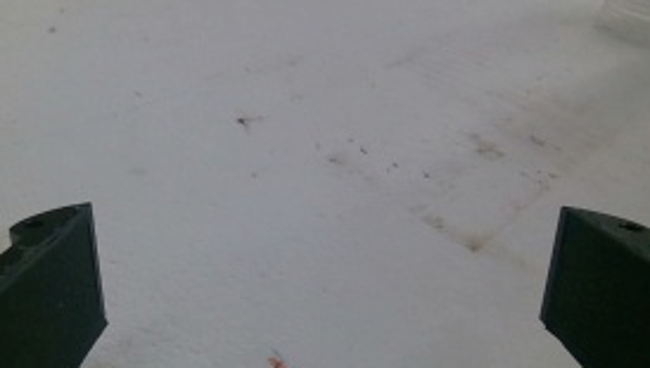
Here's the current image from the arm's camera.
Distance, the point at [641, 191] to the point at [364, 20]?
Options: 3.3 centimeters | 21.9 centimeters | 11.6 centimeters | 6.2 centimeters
21.9 centimeters
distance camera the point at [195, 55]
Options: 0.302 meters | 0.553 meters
0.302 meters
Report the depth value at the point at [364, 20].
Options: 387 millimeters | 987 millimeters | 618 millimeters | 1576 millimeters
387 millimeters
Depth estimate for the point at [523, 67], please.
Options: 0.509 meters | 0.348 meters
0.348 meters
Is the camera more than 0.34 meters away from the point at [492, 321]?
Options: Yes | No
No
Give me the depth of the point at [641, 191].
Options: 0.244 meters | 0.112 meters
0.244 meters
